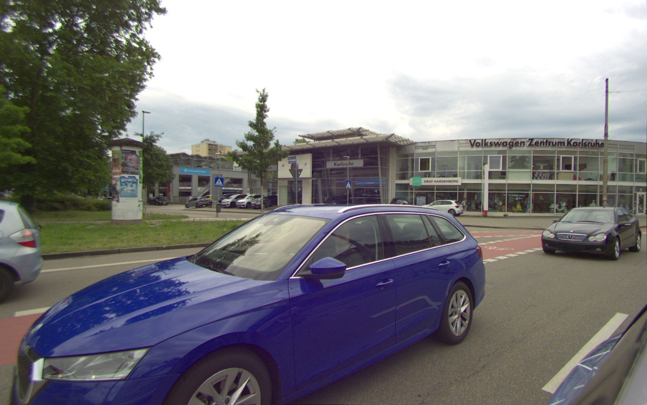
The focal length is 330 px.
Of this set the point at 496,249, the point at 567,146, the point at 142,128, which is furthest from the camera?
the point at 567,146

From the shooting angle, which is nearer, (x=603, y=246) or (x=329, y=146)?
(x=603, y=246)

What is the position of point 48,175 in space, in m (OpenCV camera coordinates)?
(-18.64, -1.52, 22.99)

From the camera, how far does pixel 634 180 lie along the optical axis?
3253 centimetres

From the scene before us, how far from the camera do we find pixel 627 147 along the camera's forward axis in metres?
32.3

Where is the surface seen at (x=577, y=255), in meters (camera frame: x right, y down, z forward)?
(7.28, 1.55, 9.42)

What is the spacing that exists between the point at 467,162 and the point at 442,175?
315 cm

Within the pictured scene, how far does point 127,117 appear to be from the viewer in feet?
84.1

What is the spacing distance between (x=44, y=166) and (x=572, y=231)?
2859 centimetres

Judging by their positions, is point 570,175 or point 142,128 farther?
point 570,175

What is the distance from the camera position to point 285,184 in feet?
137

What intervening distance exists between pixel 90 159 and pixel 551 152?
39982 mm

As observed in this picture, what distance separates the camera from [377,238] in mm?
4336

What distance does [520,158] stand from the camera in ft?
113

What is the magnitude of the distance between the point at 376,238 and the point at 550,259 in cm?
709

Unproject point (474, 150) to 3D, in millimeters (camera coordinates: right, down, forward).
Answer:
(15680, -4696, 33804)

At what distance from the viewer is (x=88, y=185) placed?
72.3 feet

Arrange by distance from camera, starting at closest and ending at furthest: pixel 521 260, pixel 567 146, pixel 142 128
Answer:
pixel 521 260 < pixel 142 128 < pixel 567 146

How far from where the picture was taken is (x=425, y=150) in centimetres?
3478

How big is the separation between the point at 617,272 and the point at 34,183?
2852 centimetres

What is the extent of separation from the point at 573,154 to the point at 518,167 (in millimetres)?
5122

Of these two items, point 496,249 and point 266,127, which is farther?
point 266,127

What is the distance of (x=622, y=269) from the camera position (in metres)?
7.51
